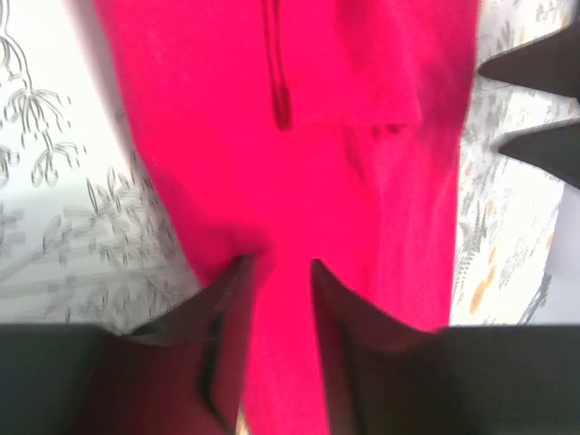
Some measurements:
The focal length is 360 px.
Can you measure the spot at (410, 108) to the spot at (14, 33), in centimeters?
15.9 centimeters
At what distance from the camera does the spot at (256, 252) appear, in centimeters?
15.0 centimeters
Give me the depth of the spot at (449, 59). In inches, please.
8.5 inches
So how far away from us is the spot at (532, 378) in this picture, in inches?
1.2 inches
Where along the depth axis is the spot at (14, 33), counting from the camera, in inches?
3.3 inches
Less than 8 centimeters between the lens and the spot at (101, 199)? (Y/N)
N
